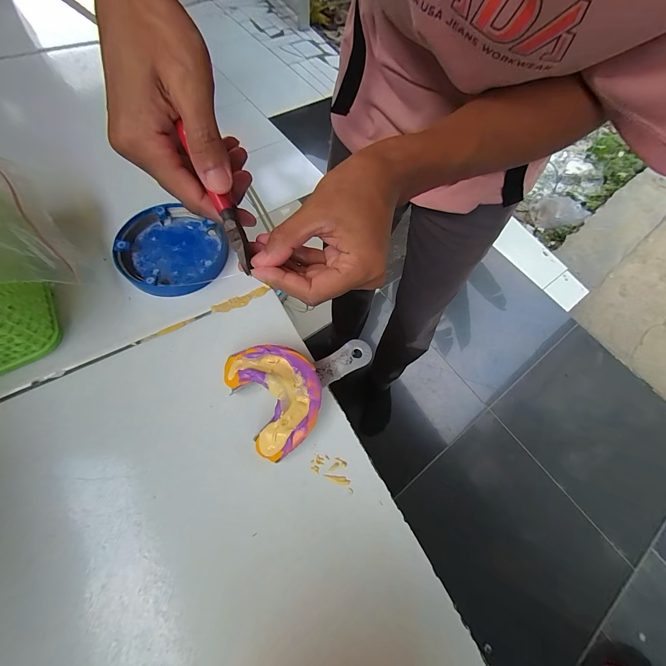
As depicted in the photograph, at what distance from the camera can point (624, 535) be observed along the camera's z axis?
0.903m

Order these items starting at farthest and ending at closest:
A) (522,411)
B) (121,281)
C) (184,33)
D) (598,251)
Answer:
(598,251) → (522,411) → (121,281) → (184,33)

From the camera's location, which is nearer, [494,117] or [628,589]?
[494,117]

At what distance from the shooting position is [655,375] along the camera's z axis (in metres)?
1.150

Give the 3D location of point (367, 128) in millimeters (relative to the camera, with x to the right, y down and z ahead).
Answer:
(51, -308, 450)

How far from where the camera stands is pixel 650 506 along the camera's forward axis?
0.937m

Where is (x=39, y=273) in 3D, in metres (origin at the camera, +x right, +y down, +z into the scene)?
(-0.170, -0.035, 0.174)

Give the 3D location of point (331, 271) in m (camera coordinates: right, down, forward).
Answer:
(-0.001, -0.041, 0.196)

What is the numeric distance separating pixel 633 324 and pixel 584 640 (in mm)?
1147

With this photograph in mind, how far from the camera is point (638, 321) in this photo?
128.6cm

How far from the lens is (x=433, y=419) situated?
1.031 m

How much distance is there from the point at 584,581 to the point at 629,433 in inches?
19.42

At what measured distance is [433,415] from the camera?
1037 millimetres

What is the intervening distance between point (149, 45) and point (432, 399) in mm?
1073

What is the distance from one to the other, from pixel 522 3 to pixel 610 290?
64.64 inches

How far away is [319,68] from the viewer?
1951 mm

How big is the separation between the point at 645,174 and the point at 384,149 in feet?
7.835

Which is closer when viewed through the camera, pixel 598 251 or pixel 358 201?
pixel 358 201

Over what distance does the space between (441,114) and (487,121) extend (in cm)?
15.0

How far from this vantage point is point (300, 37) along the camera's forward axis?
77.57 inches

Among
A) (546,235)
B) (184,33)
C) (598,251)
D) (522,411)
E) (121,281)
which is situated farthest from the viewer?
(546,235)

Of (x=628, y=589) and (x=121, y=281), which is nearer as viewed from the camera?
(x=121, y=281)

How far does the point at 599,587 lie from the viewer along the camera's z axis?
0.872m
